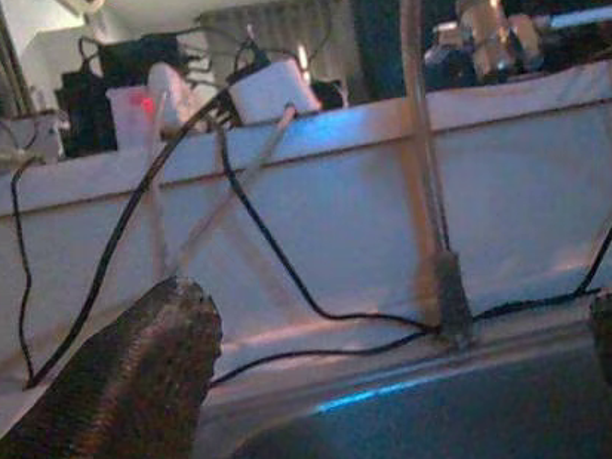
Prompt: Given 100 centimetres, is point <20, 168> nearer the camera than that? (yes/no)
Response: Yes

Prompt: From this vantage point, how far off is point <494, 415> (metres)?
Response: 0.500 metres

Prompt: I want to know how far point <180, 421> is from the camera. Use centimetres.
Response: 8.3 centimetres

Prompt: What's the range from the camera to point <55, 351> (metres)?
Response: 0.566 metres

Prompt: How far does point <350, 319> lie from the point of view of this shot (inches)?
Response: 22.9 inches

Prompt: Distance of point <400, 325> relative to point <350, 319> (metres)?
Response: 0.050 metres

